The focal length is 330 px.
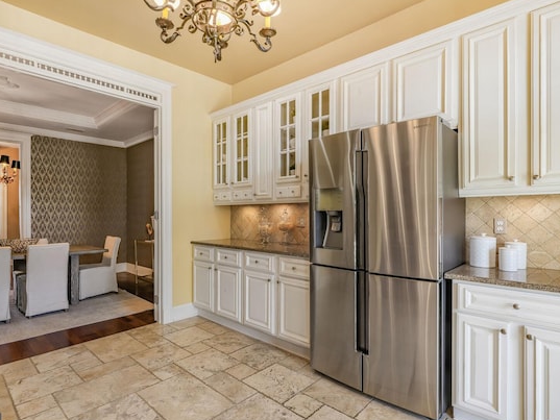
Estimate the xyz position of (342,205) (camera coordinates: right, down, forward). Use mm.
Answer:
(455, -30, 2424)

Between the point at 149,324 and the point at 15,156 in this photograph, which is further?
the point at 15,156

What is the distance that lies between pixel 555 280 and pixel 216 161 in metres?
3.49

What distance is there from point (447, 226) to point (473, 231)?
53 centimetres

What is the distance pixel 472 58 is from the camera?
7.45ft

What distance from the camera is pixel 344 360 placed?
94.2 inches

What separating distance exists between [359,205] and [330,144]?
0.53 meters

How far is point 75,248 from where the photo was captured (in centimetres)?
473

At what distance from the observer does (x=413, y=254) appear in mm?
2092

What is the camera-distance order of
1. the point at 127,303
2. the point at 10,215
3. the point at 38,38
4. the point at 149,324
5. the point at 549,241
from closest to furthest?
the point at 549,241, the point at 38,38, the point at 149,324, the point at 127,303, the point at 10,215

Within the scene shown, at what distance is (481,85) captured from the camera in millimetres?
2244

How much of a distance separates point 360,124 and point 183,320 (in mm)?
2978

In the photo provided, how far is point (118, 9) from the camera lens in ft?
9.13

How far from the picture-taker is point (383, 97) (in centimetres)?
266

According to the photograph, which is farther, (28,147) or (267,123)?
(28,147)

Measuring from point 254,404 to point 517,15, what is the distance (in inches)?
119

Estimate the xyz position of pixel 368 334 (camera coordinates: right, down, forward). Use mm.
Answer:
(607, 857, 2270)

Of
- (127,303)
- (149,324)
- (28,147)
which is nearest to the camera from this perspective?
(149,324)

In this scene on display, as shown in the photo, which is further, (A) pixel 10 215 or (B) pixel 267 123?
(A) pixel 10 215

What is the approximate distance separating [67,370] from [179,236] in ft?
5.74

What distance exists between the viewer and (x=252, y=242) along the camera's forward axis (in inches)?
155

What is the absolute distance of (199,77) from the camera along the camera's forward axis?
4.16 meters

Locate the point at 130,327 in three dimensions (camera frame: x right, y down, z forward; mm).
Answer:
(-1706, 1344, 3602)
